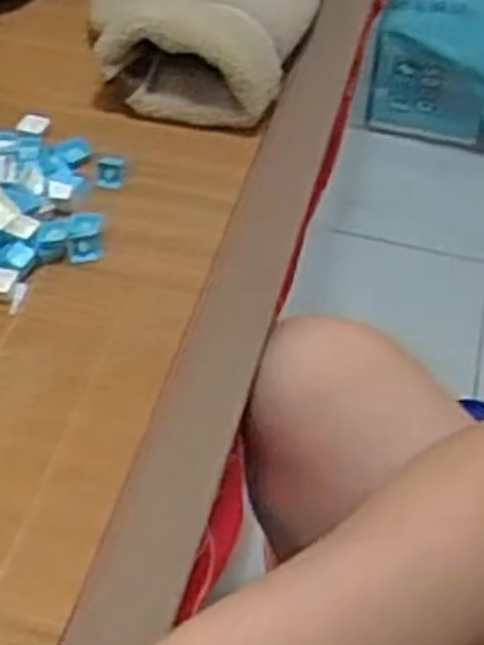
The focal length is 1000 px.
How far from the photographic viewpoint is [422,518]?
1.332ft

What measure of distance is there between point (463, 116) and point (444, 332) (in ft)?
1.025

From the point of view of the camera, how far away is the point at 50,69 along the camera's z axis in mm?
762

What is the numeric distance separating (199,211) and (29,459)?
211 millimetres

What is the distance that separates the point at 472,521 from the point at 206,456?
6.67 inches

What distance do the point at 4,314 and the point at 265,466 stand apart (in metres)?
0.177

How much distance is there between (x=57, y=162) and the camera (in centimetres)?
67.9

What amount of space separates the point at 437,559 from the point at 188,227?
31.5 centimetres

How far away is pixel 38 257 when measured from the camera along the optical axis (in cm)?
61.1

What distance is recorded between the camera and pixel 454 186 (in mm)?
1438

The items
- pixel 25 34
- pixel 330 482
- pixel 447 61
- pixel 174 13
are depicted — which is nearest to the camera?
pixel 330 482

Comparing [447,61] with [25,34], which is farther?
[447,61]

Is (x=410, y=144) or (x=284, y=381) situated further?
(x=410, y=144)

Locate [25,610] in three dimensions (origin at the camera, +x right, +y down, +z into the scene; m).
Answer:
(-0.101, 0.135, 0.481)

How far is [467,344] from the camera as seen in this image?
1.438m

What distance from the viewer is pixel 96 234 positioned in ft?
2.080

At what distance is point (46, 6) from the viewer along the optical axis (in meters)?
0.814

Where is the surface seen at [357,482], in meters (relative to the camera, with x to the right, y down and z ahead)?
(0.066, 0.091, 0.576)

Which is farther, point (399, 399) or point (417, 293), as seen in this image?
point (417, 293)

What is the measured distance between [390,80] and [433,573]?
3.671 feet

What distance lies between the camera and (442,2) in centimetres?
141.0

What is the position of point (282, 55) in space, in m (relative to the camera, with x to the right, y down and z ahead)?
(0.030, -0.199, 0.732)

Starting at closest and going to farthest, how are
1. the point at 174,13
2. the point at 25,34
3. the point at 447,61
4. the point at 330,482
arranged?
1. the point at 330,482
2. the point at 174,13
3. the point at 25,34
4. the point at 447,61
